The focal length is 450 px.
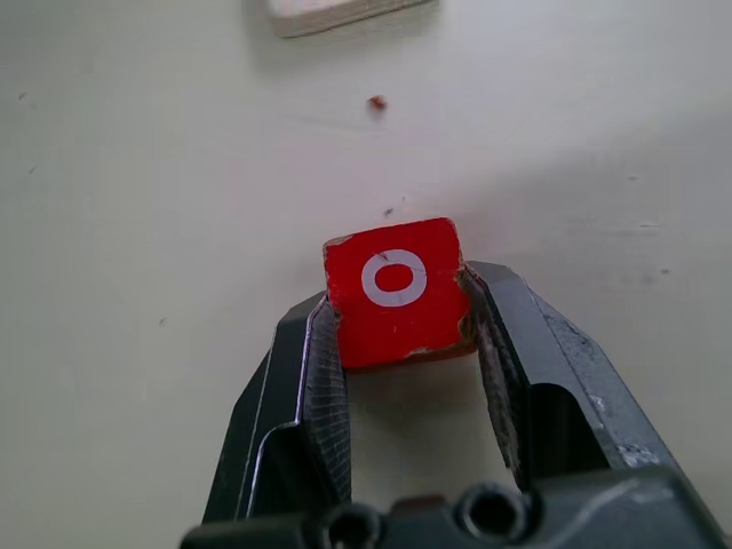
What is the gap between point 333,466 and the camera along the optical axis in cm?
7.1

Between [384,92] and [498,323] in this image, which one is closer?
[498,323]

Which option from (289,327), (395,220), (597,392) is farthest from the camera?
(395,220)

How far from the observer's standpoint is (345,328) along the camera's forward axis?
0.099 metres

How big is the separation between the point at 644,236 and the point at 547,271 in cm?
2.7

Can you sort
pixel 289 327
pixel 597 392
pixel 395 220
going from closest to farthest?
pixel 597 392
pixel 289 327
pixel 395 220

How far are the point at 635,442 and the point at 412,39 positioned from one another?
0.127 metres

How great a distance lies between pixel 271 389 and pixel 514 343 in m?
0.038

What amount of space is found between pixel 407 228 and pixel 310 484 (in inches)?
2.28

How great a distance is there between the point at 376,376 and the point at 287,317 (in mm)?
30

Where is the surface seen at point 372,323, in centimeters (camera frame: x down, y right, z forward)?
(1.1, 0.3, 9.8)

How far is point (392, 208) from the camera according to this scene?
12.4 cm

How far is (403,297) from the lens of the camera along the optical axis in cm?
9.9

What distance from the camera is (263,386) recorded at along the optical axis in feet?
0.230

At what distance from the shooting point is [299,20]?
0.136m

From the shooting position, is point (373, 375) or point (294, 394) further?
point (373, 375)

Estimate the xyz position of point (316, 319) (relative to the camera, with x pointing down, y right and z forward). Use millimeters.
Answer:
(9, -8, 86)

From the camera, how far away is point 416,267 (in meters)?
0.100

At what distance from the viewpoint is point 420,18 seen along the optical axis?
0.141m

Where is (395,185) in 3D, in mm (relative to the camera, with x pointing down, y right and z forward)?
(-25, 10, 126)

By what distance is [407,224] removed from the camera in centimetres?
10.3

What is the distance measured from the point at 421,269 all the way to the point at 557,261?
0.123 ft

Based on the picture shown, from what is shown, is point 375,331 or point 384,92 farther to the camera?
point 384,92
